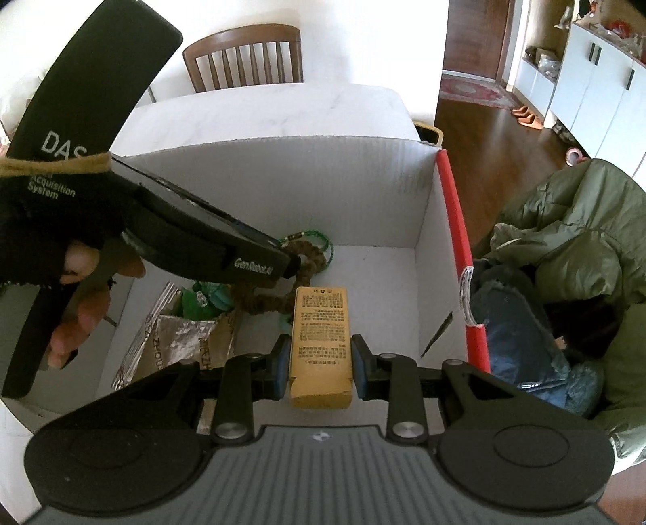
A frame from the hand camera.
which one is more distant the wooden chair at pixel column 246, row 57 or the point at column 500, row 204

The point at column 500, row 204

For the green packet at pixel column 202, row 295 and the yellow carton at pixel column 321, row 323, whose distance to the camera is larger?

The green packet

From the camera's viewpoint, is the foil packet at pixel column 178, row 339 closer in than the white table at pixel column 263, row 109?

Yes

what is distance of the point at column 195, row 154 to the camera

19.7 centimeters

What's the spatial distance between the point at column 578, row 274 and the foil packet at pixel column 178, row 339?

55.6 centimeters

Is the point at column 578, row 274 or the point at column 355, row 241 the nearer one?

The point at column 355, row 241

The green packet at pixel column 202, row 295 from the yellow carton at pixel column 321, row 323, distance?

10.5 centimeters

